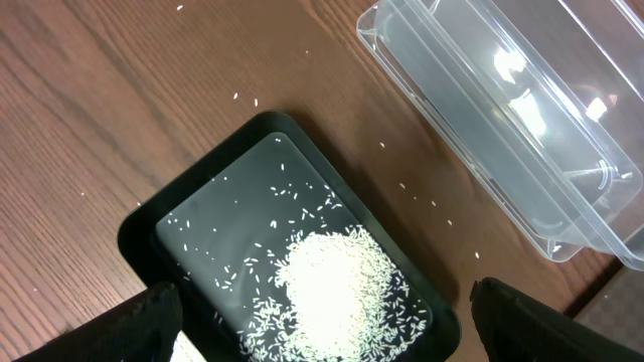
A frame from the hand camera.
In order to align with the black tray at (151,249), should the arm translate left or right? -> left
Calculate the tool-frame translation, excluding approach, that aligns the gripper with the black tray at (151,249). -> 164 millimeters left, then 123 millimeters down
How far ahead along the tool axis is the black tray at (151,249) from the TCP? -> 178 millimeters
